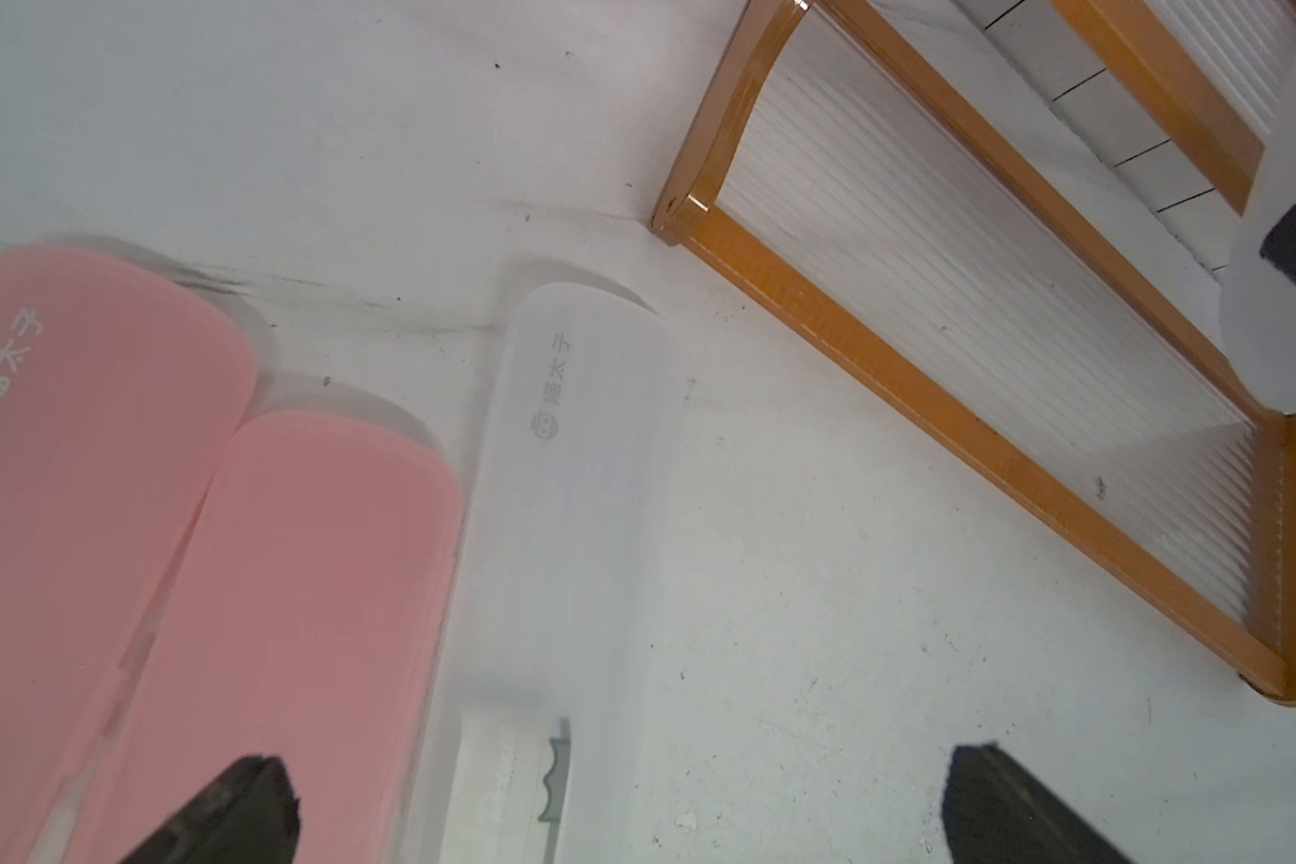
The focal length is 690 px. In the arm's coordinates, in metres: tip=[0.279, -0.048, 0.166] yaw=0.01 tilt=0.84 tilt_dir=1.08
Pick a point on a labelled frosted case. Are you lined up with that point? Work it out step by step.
Labelled frosted case: at (513, 824)
Going straight down, the gripper lands at: (378, 661)
Gap right in the picture ≈ 0.049 m
Gap up in the picture ≈ -0.051 m
Picture right, in the arm's axes = (cos(yaw), sin(yaw)) = (cos(0.01), sin(0.01)) = (1.000, 0.010)
Picture up, in the arm's axes = (-sin(yaw), cos(yaw)) = (-0.010, 1.000)
Move = gap right × picture right + gap up × picture up = 0.049 × (1.000, 0.010) + (-0.051) × (-0.010, 1.000) = (0.050, -0.051) m
Goal = tip + move = (0.279, -0.048) + (0.050, -0.051) = (0.329, -0.099) m
Distance to move = √(0.050² + (-0.051)²) = 0.071 m
Lined up (within 0.02 m)? 0.071 ≥ 0.02, so no
